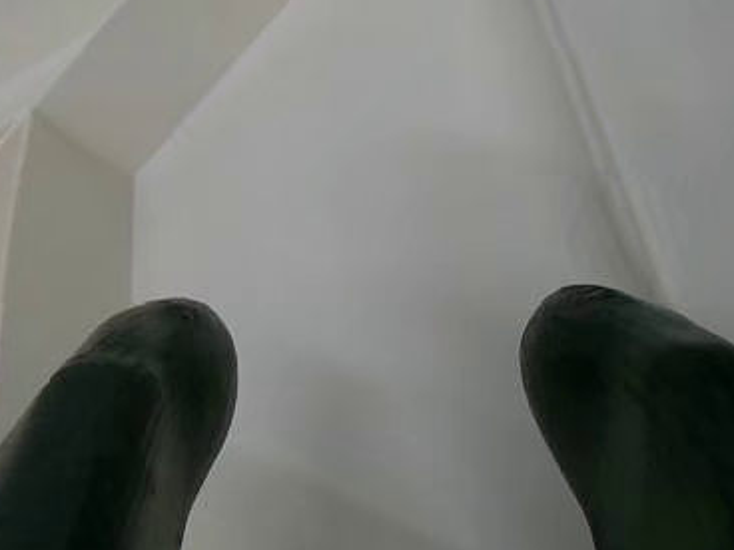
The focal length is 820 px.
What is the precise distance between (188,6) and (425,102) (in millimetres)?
71

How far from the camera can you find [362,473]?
138 mm

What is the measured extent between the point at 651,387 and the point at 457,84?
10.9 centimetres

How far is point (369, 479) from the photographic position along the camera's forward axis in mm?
137

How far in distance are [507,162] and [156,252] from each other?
0.317 ft

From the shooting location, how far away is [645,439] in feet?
0.24

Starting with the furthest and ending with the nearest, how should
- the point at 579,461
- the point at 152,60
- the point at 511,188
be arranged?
the point at 152,60, the point at 511,188, the point at 579,461

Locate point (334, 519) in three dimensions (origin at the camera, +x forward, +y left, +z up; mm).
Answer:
(136, 6, -41)

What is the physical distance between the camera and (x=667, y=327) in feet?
0.26

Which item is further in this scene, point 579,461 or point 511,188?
point 511,188

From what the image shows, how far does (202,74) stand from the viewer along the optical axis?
0.21 metres

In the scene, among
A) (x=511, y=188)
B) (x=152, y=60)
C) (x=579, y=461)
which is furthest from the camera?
(x=152, y=60)

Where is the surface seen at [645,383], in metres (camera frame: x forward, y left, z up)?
(0.075, -0.025, -0.010)

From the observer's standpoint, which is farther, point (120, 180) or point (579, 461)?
point (120, 180)

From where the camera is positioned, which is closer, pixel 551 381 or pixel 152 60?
pixel 551 381

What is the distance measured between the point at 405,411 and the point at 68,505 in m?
0.09

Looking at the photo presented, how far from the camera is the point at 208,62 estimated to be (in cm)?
21.0

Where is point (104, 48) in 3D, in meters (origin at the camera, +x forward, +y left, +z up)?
(0.207, 0.069, 0.059)

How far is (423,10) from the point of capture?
187mm

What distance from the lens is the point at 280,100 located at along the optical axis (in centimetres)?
20.0

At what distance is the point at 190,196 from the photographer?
0.20m

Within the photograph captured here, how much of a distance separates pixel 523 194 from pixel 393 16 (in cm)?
6.7
